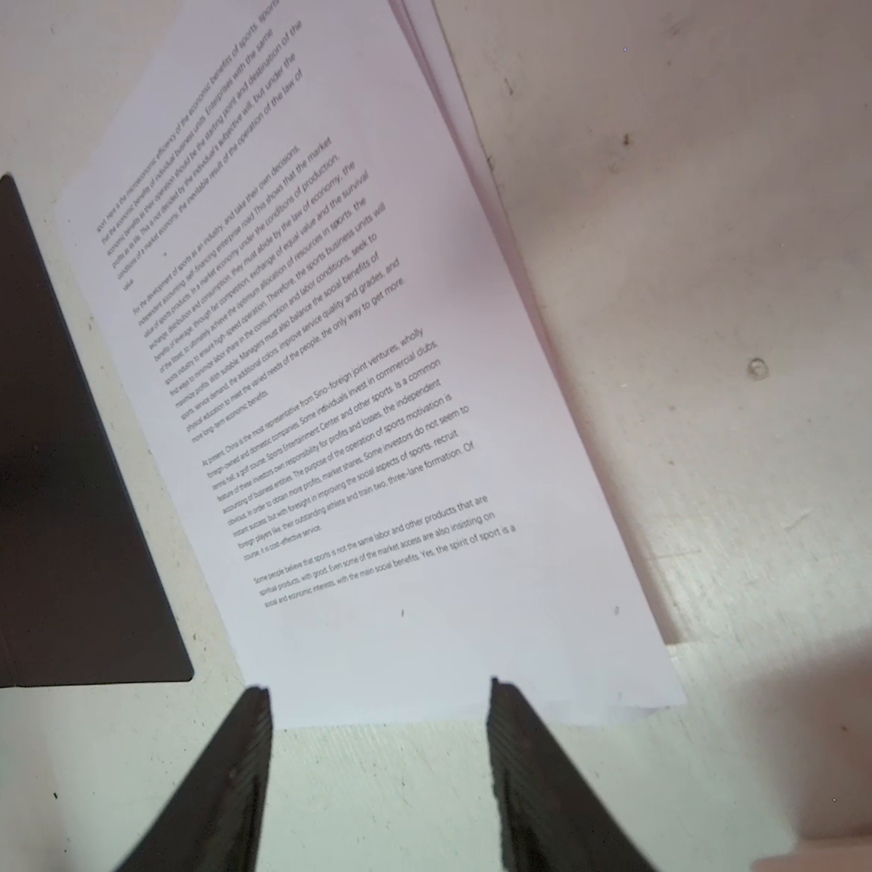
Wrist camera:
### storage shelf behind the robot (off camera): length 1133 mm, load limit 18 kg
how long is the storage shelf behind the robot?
The storage shelf is 1133 mm long.

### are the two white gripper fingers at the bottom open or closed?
Open, but they're dark, not white

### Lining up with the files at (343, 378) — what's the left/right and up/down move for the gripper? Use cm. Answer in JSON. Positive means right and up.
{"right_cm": -1.0, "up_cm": 1.4}

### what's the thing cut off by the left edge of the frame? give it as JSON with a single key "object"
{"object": "dark flat panel with rounded corners"}

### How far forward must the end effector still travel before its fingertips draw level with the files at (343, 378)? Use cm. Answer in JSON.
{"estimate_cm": 13.4}

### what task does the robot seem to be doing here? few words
Picking up or tidying printed papers

